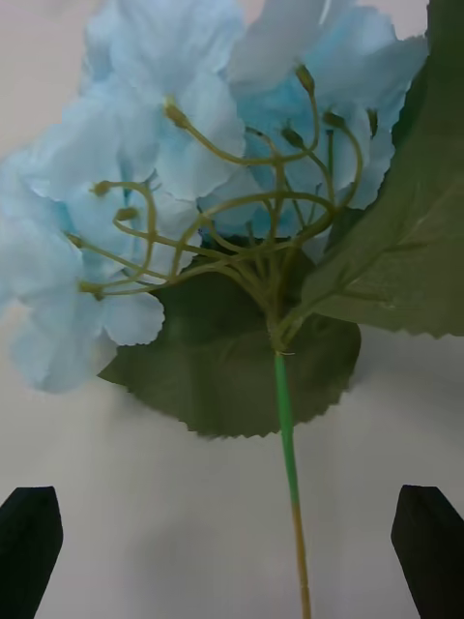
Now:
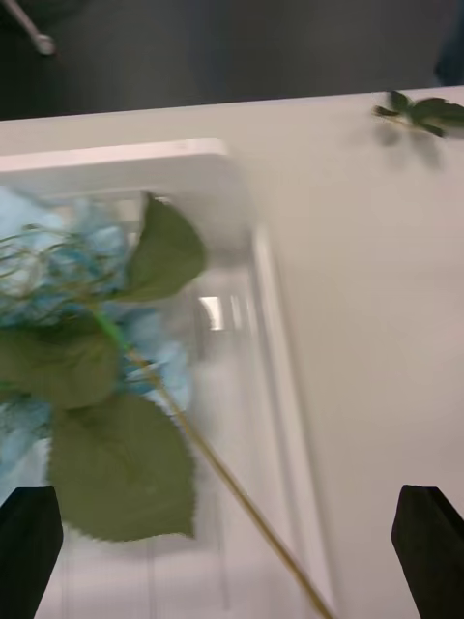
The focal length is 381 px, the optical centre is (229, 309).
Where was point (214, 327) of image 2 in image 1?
out of view
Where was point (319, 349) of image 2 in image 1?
out of view
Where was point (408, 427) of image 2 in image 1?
[138, 492]
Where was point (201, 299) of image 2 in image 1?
out of view
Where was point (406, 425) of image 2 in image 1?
[134, 488]
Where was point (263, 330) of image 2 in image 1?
out of view
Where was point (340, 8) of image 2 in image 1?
out of view
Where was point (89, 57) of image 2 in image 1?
out of view
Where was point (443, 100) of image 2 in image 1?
out of view
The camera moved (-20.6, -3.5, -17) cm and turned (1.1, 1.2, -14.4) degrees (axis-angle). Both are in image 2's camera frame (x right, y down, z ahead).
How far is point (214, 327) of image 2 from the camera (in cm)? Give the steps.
Match in image 1: out of view, so can't triangulate
Depth by eye ≈ 34.3 cm
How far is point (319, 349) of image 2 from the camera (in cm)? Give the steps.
Match in image 1: out of view, so can't triangulate
Depth by eye ≈ 34.0 cm
